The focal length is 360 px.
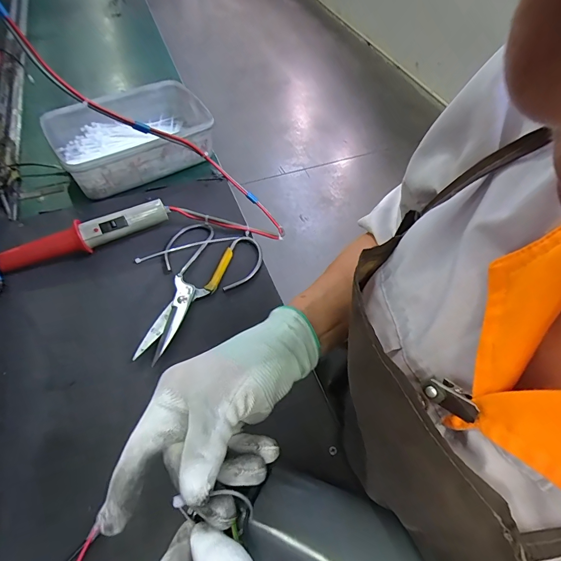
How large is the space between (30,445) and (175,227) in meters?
0.28

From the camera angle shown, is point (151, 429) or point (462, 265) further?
point (151, 429)

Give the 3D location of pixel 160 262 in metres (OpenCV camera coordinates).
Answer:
(-0.153, -0.023, 0.458)

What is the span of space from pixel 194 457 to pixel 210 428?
1.9 centimetres

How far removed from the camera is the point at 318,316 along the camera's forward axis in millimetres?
297

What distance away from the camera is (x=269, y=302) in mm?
452

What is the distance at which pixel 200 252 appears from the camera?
46.3cm

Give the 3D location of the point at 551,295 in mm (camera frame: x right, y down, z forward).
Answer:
(112, 6, 149)

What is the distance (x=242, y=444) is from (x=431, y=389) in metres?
0.14

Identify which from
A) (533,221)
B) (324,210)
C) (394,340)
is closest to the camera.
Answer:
(533,221)

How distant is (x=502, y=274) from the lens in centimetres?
17.0

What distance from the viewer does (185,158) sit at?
0.55 metres

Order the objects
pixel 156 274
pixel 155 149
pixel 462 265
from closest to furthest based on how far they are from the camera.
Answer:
pixel 462 265, pixel 156 274, pixel 155 149

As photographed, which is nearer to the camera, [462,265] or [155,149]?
[462,265]

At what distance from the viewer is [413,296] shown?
21.1cm

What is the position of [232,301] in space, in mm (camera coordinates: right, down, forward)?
(-58, 25, 436)

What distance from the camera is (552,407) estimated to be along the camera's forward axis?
137mm

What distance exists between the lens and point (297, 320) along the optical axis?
0.28 meters

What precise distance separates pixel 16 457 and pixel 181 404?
0.20 meters

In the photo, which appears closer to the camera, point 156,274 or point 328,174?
point 156,274

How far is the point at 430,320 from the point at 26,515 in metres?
0.35

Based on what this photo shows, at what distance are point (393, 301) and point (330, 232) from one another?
1279 millimetres

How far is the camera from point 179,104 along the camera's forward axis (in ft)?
1.93
